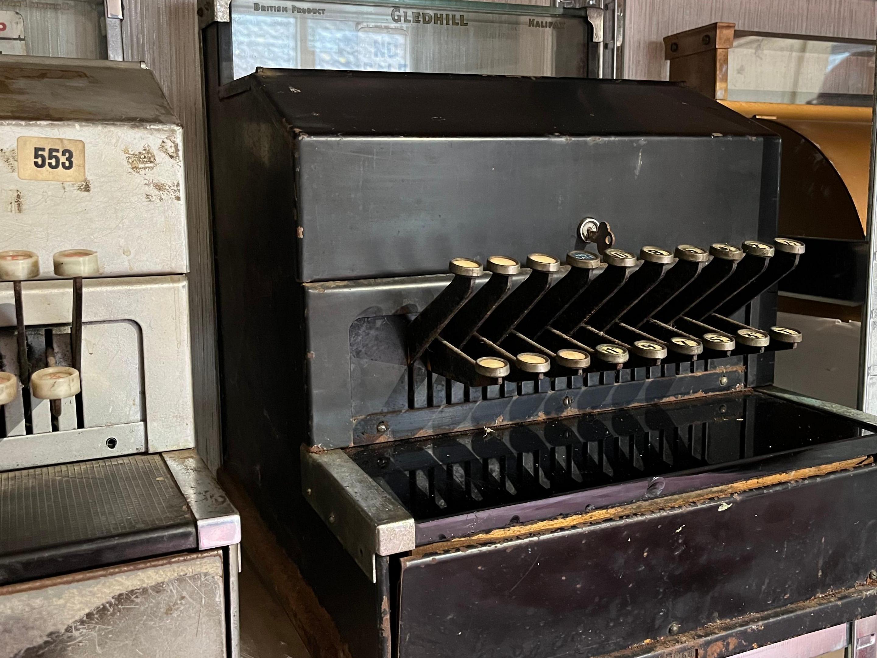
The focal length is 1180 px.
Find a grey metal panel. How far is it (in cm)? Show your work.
Location: (515, 197)
Opposite edges: (298, 214), (758, 183)
Apparent span = sqrt((758 - 298)^2 + (214 - 183)^2) = 461 px
True span ≈ 29.5 cm
Distance = focal length * true span / apparent span = 1180 * 29.5 / 461 = 75.5 cm
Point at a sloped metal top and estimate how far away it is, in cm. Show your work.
Location: (491, 105)
Opposite edges: (224, 91), (772, 134)
Apparent span = sqrt((772 - 224)^2 + (134 - 91)^2) = 550 px
True span ≈ 36.8 cm
Distance = focal length * true span / apparent span = 1180 * 36.8 / 550 = 79.0 cm
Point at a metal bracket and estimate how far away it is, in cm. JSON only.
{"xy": [856, 415], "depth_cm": 79.3}
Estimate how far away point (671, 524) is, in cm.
67.8
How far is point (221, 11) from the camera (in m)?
0.954
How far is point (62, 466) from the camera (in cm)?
66.9
